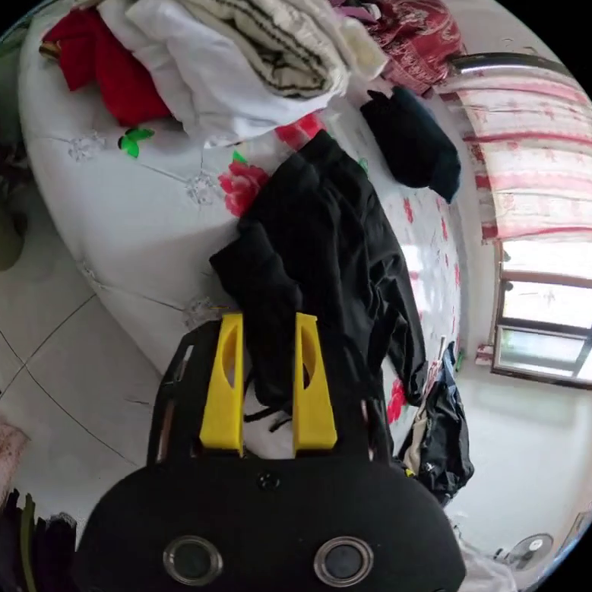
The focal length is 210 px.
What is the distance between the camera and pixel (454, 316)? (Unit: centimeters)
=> 134.8 centimeters
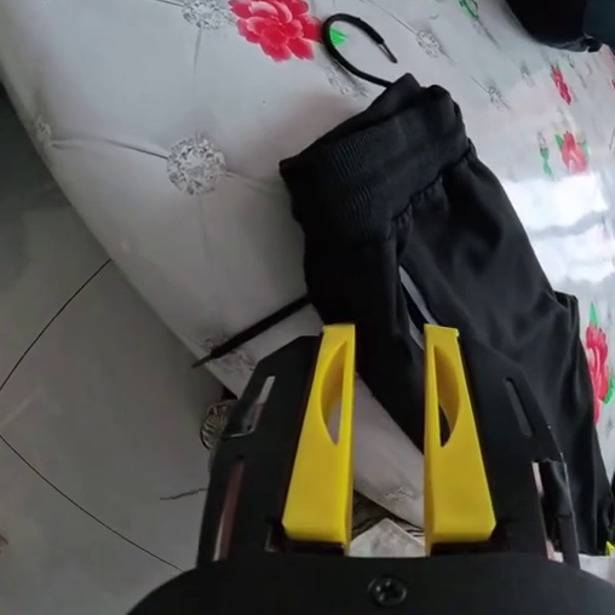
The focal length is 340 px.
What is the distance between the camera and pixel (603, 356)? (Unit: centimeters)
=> 45.7 centimeters
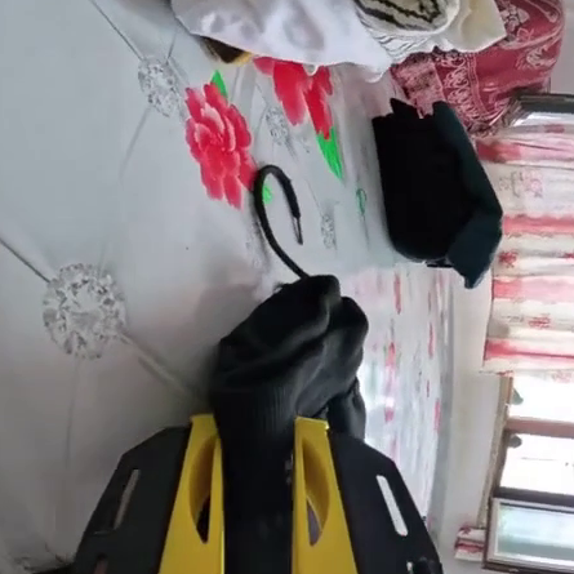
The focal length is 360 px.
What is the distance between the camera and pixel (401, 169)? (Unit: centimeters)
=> 62.0 centimeters
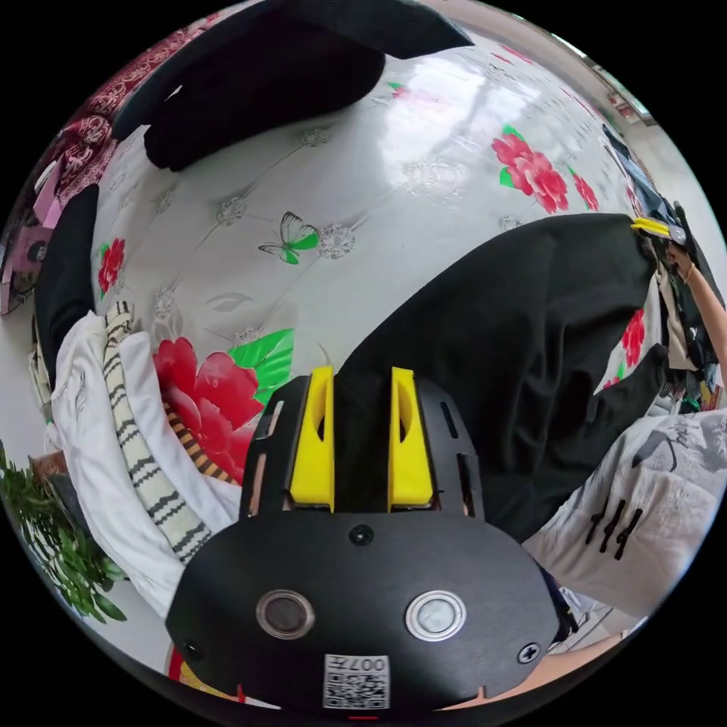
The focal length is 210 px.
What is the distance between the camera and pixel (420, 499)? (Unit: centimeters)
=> 6.0 centimeters
